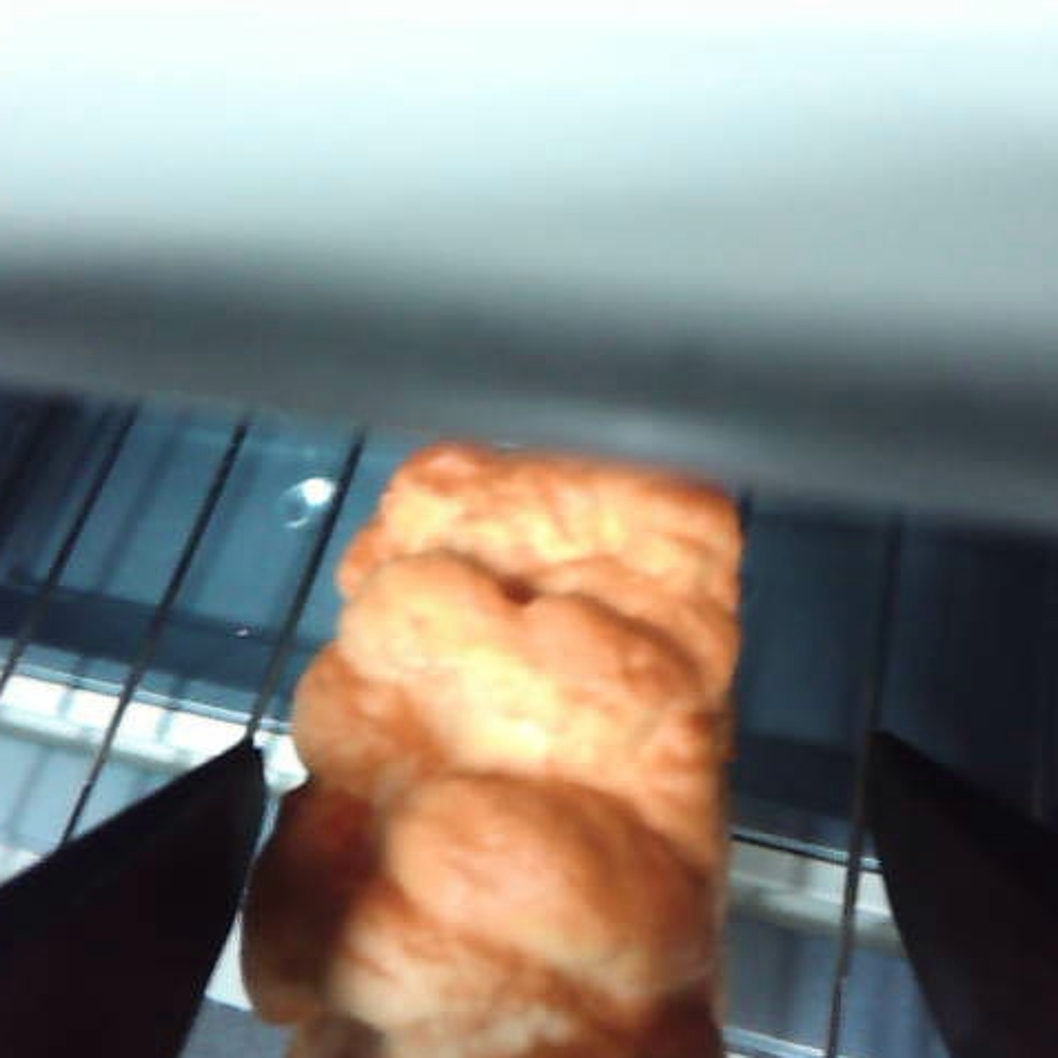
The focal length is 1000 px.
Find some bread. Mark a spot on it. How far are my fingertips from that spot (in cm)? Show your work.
Where the fingertips would meet: at (571, 769), depth ≈ 12.3 cm
Bread: at (489, 881), depth ≈ 9.8 cm
Ahead = object depth − fingertip depth = 9.8 − 12.3 = -2.5 cm
Right of the fingertips ≈ -0.8 cm
Down from the fingertips ≈ 0.5 cm
Straight-line distance = √(ahead² + right² + down²) = √((-2.5)² + (-0.8)² + 0.5²) = 2.7 cm
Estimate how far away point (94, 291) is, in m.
0.11
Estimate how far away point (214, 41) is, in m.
0.09
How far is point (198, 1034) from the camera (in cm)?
20.4
